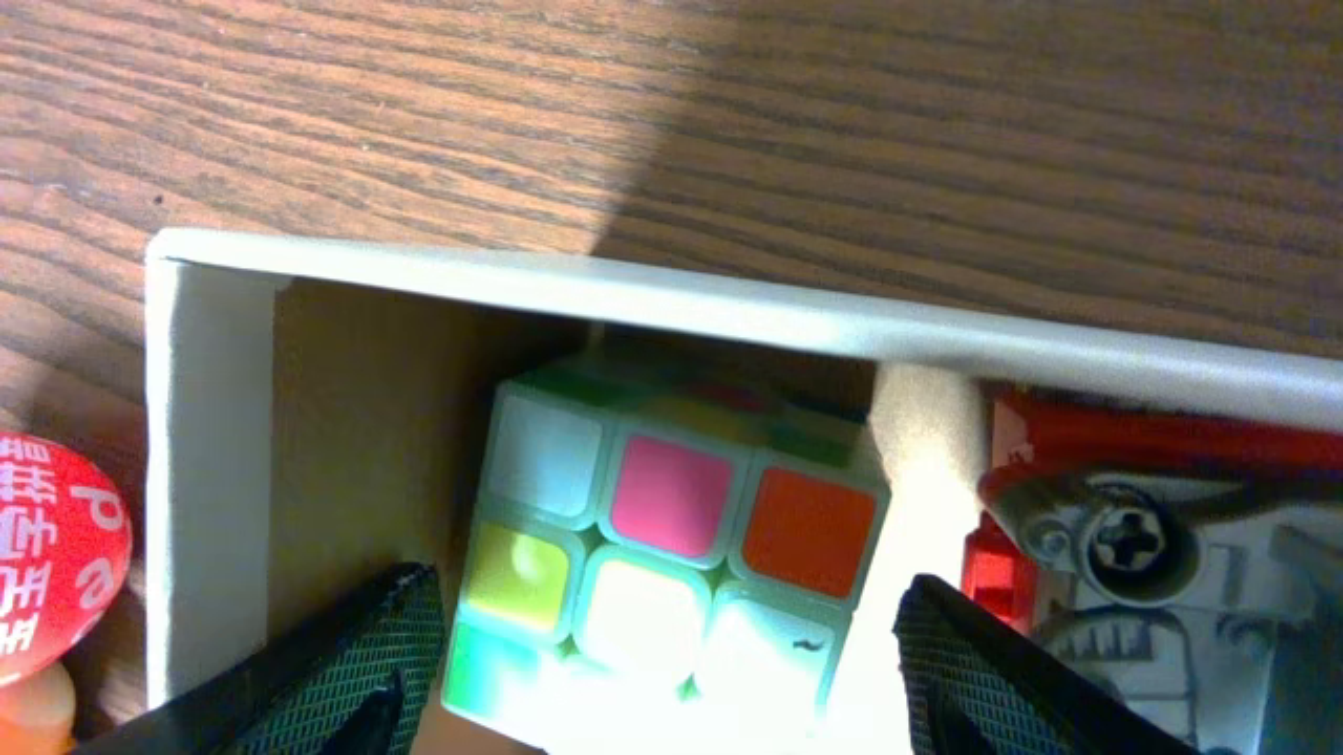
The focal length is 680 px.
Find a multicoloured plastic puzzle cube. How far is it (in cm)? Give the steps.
Position in the image: (683, 502)
Edges: (474, 530), (858, 601)
Span in pixels = sqrt((858 - 474)**2 + (601 - 530)**2) = 391 px
Physical span ~ 5.3 cm
Distance from the camera = focal length * physical span / span in pixels = 680 * 5.3 / 391 = 9.2 cm
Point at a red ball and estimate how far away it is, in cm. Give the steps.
Position in the image: (64, 512)
Edges: (66, 449), (66, 651)
Span in pixels = 651 - 449 = 202 px
Physical span ~ 4.8 cm
Distance from the camera = focal length * physical span / span in pixels = 680 * 4.8 / 202 = 16.2 cm
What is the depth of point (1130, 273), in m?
0.127
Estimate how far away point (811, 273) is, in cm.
14.0
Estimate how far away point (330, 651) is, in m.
0.072
